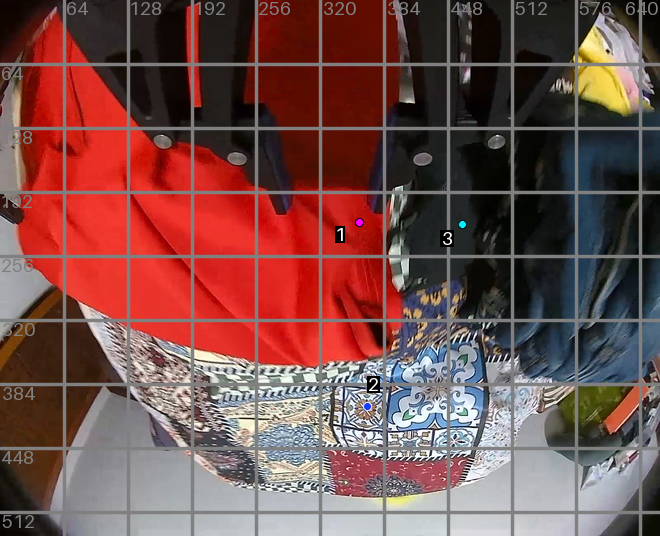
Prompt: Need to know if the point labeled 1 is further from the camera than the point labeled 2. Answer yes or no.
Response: No

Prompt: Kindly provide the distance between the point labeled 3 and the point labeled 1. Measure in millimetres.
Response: 78 mm

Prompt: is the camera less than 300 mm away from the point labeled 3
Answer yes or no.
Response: Yes

